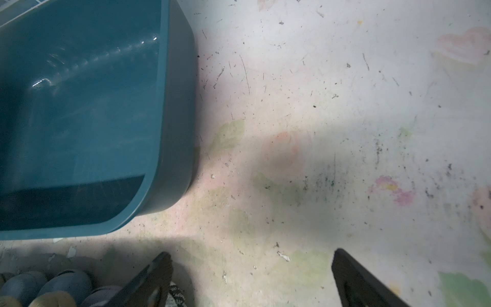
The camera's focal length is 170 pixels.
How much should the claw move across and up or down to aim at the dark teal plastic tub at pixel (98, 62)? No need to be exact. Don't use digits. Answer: left: twenty-three centimetres, up: nine centimetres
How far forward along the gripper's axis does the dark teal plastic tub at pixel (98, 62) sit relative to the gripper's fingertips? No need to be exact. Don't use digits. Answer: twenty-four centimetres
